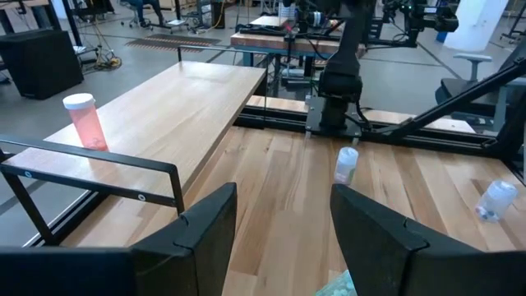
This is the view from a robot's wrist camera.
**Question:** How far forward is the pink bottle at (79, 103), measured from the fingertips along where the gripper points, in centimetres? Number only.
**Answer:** 16.2

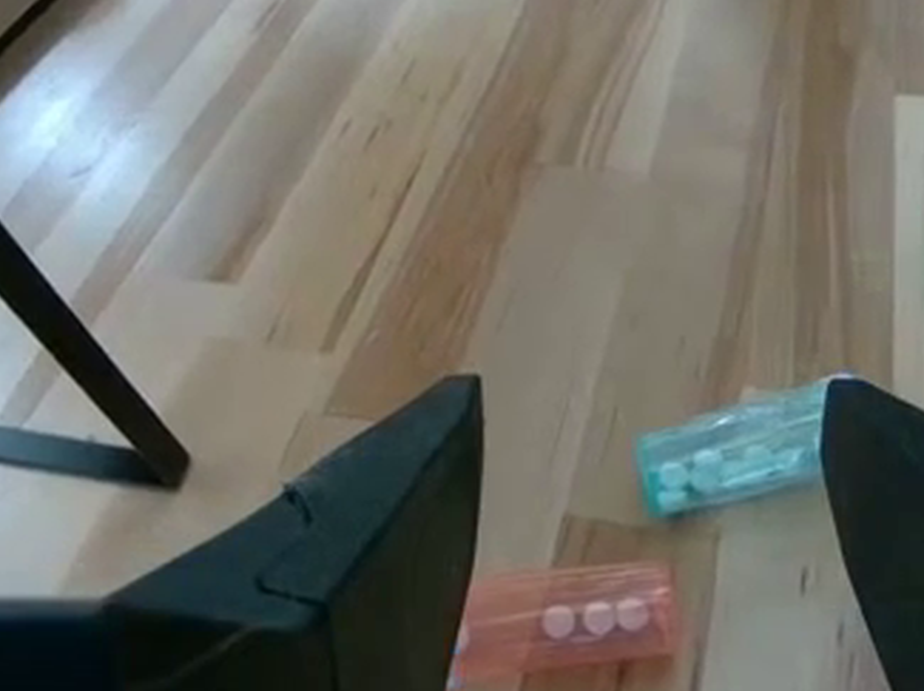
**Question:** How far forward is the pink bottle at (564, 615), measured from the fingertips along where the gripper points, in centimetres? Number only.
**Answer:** 9.1

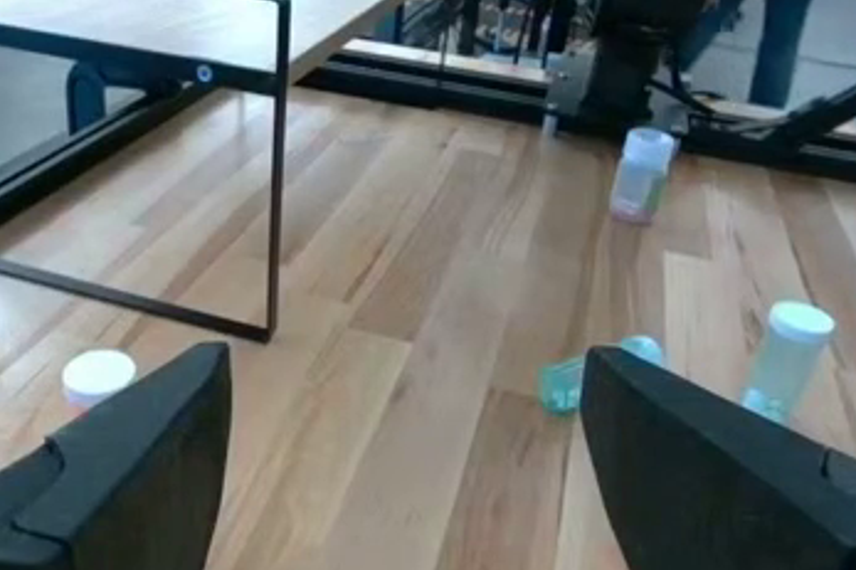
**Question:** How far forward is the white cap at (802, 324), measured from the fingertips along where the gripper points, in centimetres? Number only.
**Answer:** 22.5

